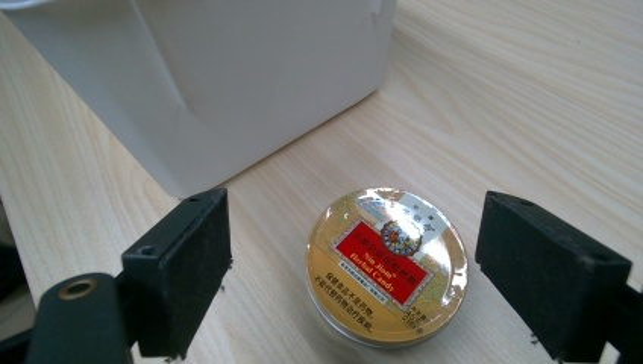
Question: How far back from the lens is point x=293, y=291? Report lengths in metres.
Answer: I'd estimate 0.158m.

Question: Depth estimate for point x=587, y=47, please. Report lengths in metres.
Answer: I'd estimate 0.249m.

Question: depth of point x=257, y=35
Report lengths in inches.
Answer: About 5.3in.

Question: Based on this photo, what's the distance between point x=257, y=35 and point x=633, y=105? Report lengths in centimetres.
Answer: That's roughly 24.6cm.

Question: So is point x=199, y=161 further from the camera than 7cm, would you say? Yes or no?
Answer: yes

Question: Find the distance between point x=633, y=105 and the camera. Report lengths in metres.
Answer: Around 0.216m.

